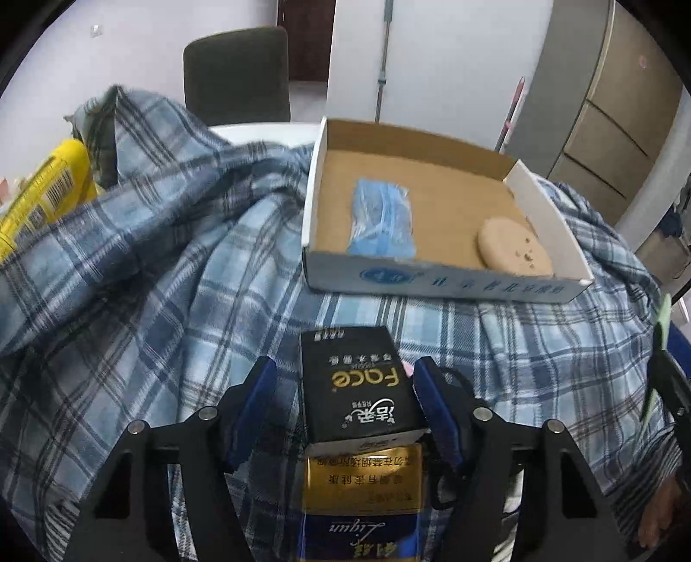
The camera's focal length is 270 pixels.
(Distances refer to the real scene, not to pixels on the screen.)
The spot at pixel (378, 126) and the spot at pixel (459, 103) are 114.7 centimetres apart.
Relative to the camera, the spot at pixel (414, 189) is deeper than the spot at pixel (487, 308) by 6.6 centimetres.
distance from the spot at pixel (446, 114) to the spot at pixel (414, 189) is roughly 117.6 centimetres
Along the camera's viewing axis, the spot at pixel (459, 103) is 95.1 centimetres out.
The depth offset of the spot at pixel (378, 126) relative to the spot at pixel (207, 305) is 9.0 centimetres.
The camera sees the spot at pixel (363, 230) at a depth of 16.3 centimetres.
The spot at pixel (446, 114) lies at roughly 101.6 centimetres from the camera.
